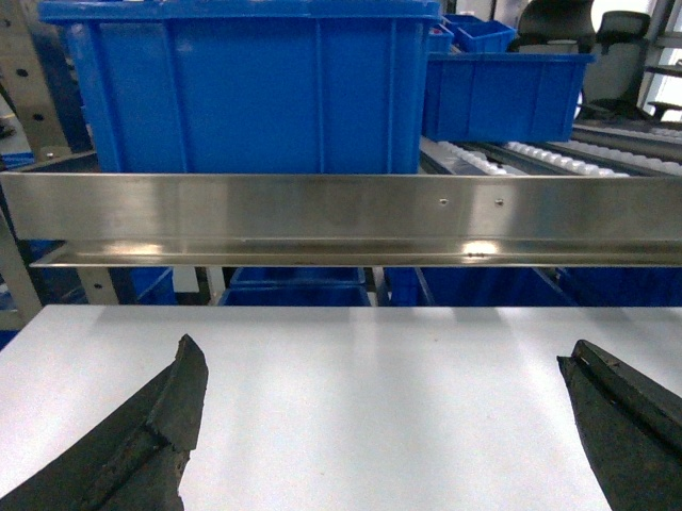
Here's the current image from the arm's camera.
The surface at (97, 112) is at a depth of 40.4 centimeters.
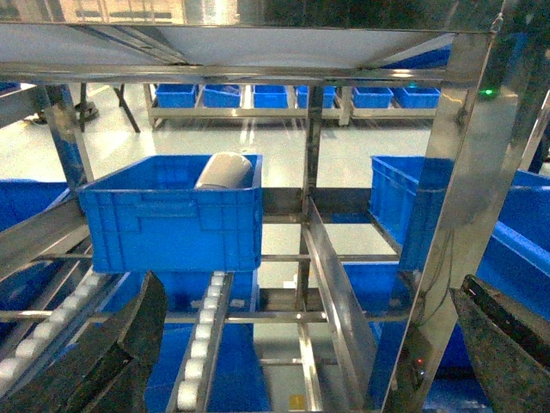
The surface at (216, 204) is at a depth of 61.1 centimeters.
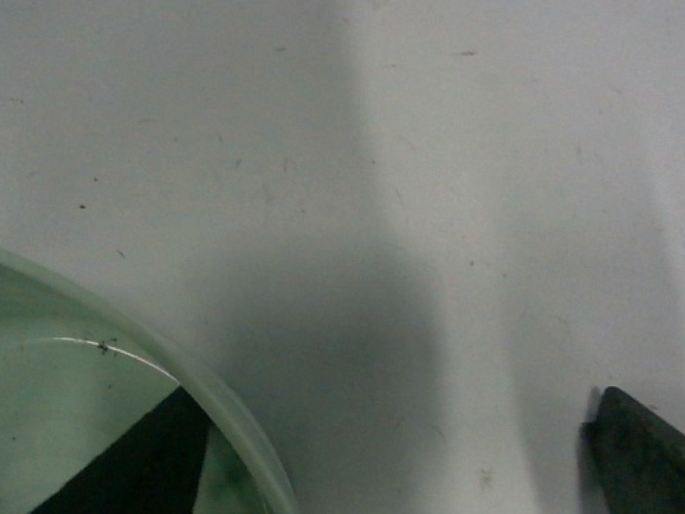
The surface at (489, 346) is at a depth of 10.3 centimeters.
